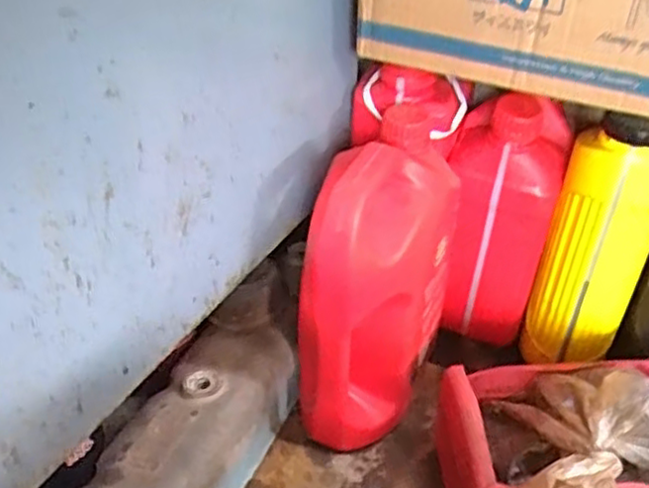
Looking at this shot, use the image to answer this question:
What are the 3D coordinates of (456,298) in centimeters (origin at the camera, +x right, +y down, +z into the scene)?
(14.4, 5.9, 76.5)

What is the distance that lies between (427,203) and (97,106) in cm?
30.1

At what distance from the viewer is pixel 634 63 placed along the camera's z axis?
52.0cm

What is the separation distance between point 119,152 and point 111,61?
0.056 metres

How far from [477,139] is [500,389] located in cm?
23.9

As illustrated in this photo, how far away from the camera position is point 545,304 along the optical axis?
71.2 cm

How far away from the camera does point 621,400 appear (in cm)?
56.7

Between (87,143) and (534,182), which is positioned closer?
(87,143)

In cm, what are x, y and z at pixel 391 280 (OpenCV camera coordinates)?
(5.5, 3.0, 57.2)

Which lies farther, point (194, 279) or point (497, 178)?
point (497, 178)

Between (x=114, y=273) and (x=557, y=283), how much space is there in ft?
1.439

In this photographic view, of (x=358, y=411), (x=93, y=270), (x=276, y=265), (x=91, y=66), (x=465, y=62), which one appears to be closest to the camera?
(x=91, y=66)

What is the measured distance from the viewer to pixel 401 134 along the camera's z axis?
0.618 metres

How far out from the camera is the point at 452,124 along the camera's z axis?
0.667 metres

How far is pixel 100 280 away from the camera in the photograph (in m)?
0.436

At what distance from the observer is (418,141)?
63.3cm

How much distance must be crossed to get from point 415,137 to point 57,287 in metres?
0.344

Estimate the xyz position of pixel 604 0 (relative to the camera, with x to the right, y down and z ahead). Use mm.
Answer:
(202, -175, 506)

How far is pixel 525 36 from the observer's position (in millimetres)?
546

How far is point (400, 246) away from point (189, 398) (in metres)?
0.230

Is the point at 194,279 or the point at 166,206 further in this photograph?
the point at 194,279

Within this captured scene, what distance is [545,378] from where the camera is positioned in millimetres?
623

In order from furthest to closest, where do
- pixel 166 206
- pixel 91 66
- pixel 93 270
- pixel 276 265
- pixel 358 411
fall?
pixel 276 265, pixel 358 411, pixel 166 206, pixel 93 270, pixel 91 66
